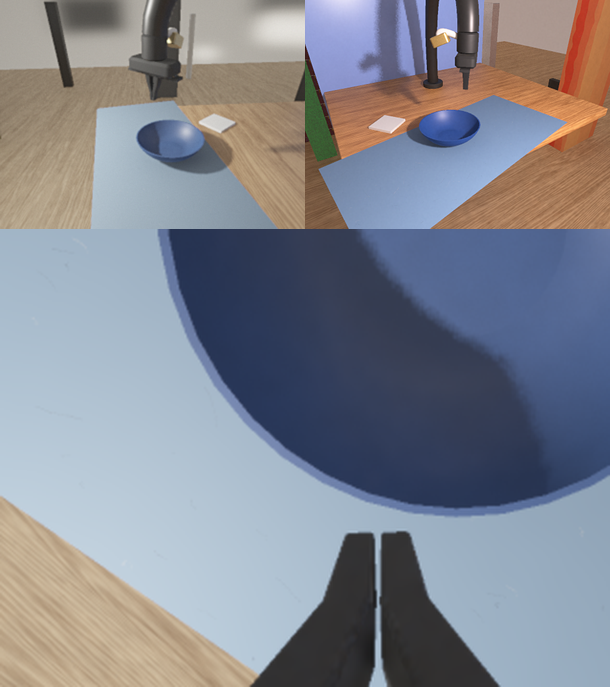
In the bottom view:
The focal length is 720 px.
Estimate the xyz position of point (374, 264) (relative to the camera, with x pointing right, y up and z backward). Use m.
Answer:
(0.024, 0.066, -0.248)

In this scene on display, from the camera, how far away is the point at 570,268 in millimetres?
237

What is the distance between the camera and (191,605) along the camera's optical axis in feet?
1.020

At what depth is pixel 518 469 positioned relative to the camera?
23.2 centimetres

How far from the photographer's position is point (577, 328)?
0.238 metres

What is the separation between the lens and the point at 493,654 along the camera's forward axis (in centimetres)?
29.6

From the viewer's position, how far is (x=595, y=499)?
0.872 feet

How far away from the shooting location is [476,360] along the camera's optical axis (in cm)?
25.2

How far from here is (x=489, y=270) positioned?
0.794 ft

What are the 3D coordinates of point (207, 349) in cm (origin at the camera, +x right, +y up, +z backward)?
(-2.8, 3.2, -22.4)

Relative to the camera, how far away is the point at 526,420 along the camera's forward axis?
24.0 cm
